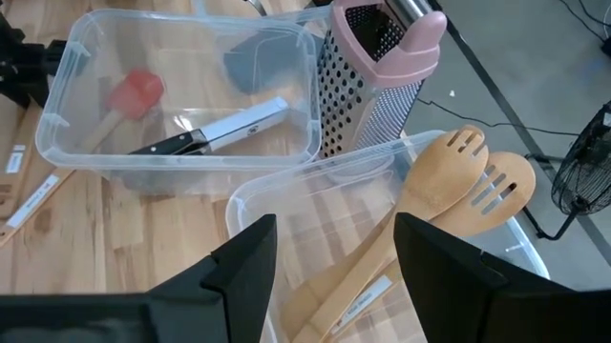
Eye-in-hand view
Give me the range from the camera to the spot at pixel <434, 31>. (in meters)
0.251 meters
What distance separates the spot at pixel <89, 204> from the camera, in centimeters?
39.3 centimeters
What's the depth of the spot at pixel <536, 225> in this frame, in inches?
57.4 inches
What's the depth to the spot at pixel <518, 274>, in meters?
0.062 meters
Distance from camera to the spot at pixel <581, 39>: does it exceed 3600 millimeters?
Nope
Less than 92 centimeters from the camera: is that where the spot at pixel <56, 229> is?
Yep
